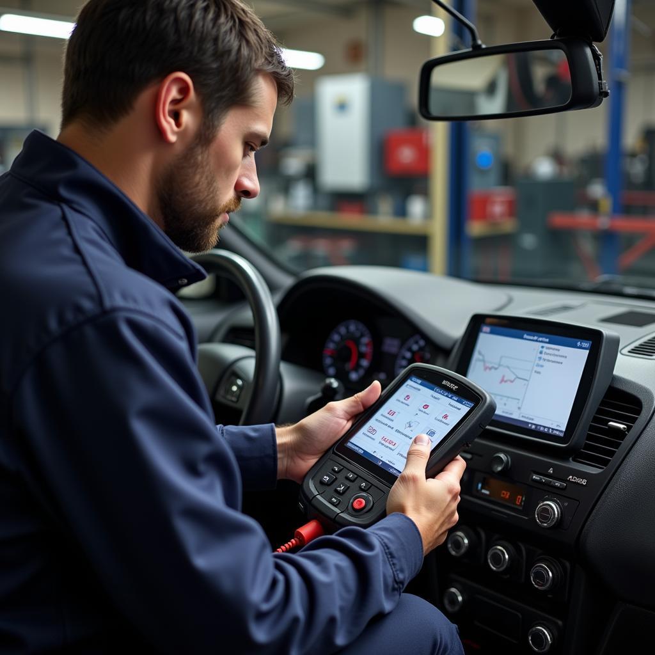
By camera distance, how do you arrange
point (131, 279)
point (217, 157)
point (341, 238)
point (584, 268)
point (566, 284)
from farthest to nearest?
point (341, 238) > point (584, 268) > point (566, 284) > point (217, 157) > point (131, 279)

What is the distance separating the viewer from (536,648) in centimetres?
129

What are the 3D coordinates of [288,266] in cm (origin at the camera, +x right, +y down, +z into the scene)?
(-12, -19, 239)

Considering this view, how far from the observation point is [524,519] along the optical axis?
4.20 ft

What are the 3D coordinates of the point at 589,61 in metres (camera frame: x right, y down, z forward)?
(0.37, -0.38, 1.08)

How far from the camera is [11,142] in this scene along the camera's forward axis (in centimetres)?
1085

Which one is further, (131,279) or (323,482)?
(323,482)

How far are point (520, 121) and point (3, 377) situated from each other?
1249cm

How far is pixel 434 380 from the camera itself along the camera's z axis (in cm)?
119

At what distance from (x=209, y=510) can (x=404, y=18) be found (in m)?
11.7

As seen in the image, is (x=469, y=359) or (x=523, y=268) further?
(x=523, y=268)

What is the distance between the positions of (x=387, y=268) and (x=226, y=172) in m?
1.04

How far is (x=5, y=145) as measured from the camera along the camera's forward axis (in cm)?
1108

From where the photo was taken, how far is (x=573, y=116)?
38.5ft

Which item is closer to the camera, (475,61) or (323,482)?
(323,482)

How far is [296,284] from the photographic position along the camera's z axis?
6.32 ft

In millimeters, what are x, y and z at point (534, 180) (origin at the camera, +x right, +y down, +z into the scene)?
(1863, -1327, 6855)

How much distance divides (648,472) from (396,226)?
20.4 ft

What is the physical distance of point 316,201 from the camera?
8.61 m

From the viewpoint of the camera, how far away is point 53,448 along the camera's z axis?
674mm

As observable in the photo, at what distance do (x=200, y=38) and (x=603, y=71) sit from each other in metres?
0.62

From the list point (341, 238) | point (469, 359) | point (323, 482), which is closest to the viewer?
point (323, 482)

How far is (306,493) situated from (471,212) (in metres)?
6.37
